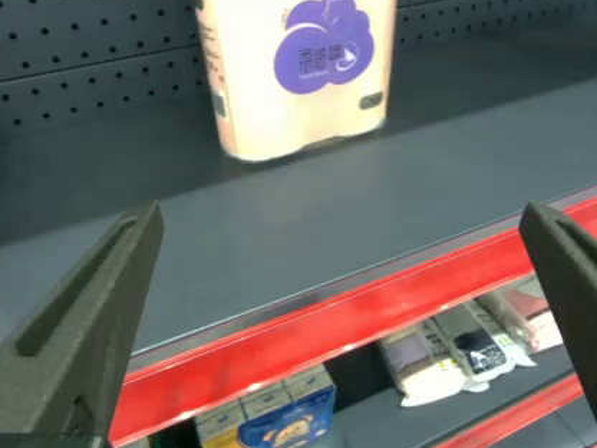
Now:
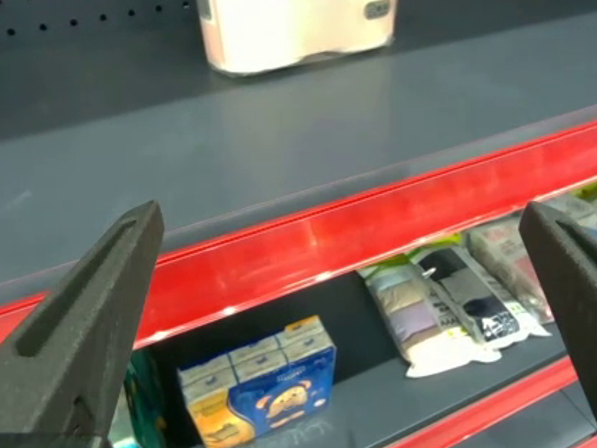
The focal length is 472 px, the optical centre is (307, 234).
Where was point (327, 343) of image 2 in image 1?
[328, 382]
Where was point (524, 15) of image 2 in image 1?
[504, 89]
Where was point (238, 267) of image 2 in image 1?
[253, 352]
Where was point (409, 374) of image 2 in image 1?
[404, 403]
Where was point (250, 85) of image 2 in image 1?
[259, 171]
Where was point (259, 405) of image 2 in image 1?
[265, 438]
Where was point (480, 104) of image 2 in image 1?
[459, 194]
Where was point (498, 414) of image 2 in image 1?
[487, 439]
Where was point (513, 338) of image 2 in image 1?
[500, 370]
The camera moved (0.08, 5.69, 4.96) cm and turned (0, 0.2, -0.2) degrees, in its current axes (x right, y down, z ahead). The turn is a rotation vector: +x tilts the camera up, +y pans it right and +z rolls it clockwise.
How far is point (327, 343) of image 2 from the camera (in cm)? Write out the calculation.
In image 1: (328, 382)
Lens distortion: small
With the camera's turn undone = (328, 382) rotated by (0, -0.2, 0.2) degrees = (326, 382)
Shift in y = 382 - 343 = 39 px
Pixels from centre = 382 - 234 = 148 px
Depth = (focal length · move down - pixels from centre · move ahead) / shift = (472 · 5.69 - 148 · 4.96) / 39 = (2685.68 - 734.08) / 39 = 1951.6 / 39 = 50.0 cm
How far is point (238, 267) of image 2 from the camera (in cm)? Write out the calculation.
In image 1: (253, 352)
Lens distortion: small
With the camera's turn undone = (253, 352) rotated by (0, -0.2, 0.2) degrees = (251, 352)
Shift in y = 352 - 267 = 85 px
Pixels from centre = 352 - 234 = 118 px
Depth = (focal length · move down - pixels from centre · move ahead) / shift = (472 · 5.69 - 118 · 4.96) / 85 = (2685.68 - 585.28) / 85 = 2100.4 / 85 = 24.7 cm
